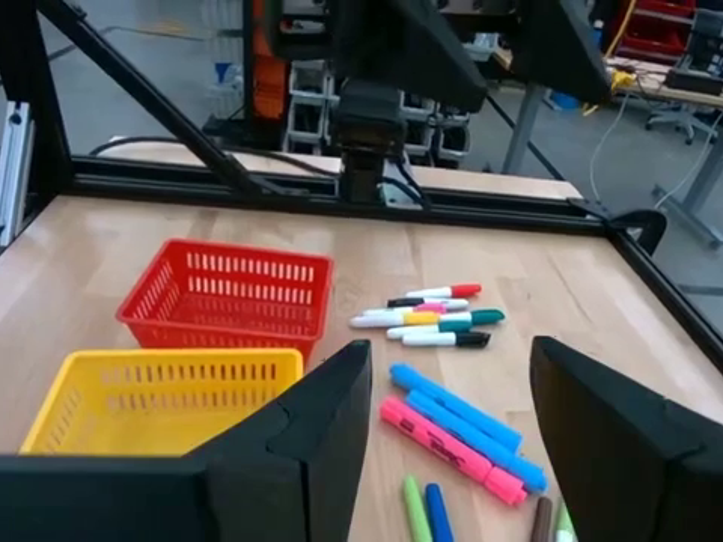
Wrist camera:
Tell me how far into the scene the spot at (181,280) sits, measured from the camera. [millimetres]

466 mm

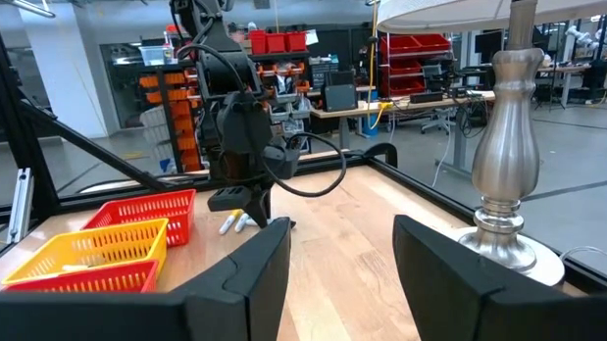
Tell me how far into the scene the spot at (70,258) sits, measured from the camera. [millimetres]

426 mm

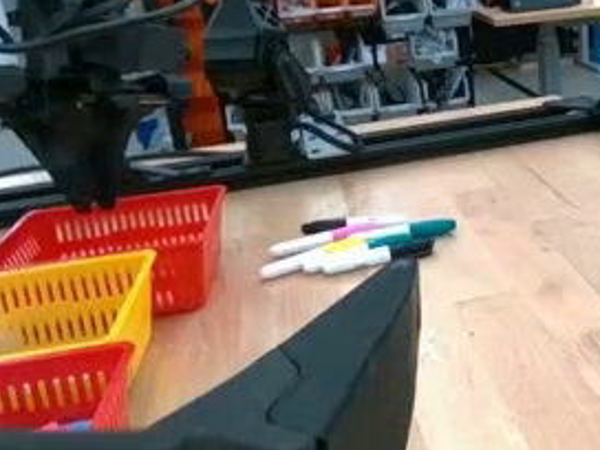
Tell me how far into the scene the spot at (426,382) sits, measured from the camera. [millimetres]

390 mm

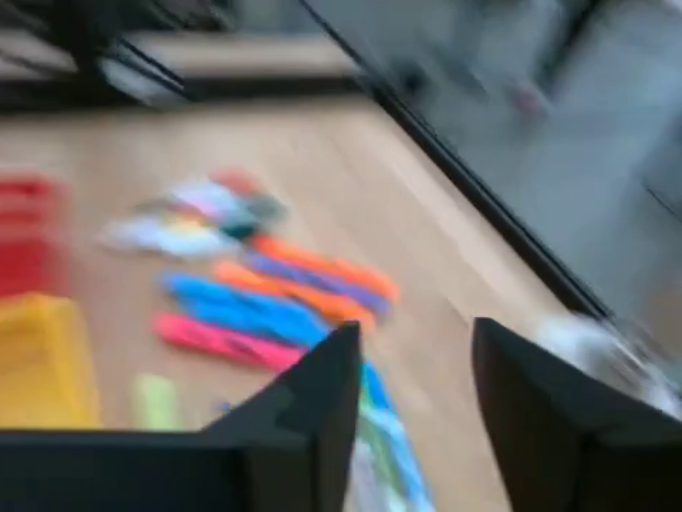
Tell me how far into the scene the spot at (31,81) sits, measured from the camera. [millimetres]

506 mm

